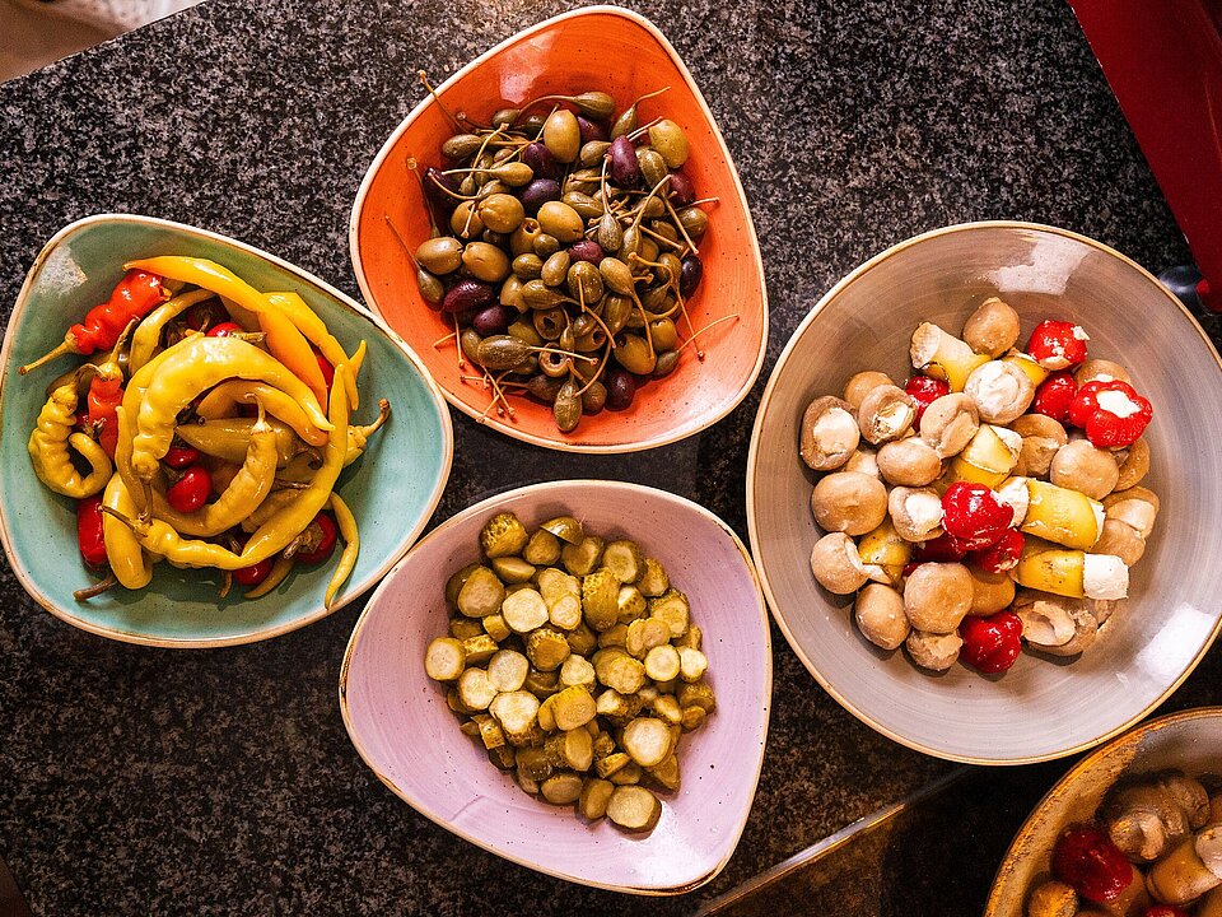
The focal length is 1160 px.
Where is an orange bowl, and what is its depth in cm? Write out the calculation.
Location: (708, 167)
Endpoints: (467, 68), (708, 423)
Size in the image = √((708 − 467)² + (423 − 68)²) = 429 px
Actual size ≈ 22.4 cm
Depth = focal length × actual size / size in the image = 1160 × 22.4 / 429 = 60.6 cm
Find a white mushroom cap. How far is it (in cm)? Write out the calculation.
Location: (828, 433)
Endpoints: (822, 470), (833, 398)
Size in the image = √((833 − 822)² + (470 − 398)²) = 73 px
Actual size ≈ 3.9 cm
Depth = focal length × actual size / size in the image = 1160 × 3.9 / 73 = 62.0 cm
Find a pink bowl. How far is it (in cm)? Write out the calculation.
Location: (489, 794)
Endpoints: (340, 679), (768, 710)
Size in the image = √((768 − 340)² + (710 − 679)²) = 429 px
Actual size ≈ 22.9 cm
Depth = focal length × actual size / size in the image = 1160 × 22.9 / 429 = 61.9 cm
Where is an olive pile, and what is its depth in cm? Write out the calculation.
Location: (565, 250)
Endpoints: (555, 97), (573, 428)
Size in the image = √((573 − 555)² + (428 − 97)²) = 331 px
Actual size ≈ 17.2 cm
Depth = focal length × actual size / size in the image = 1160 × 17.2 / 331 = 60.3 cm
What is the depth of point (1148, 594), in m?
0.665
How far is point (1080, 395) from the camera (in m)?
0.638
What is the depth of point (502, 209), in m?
0.587
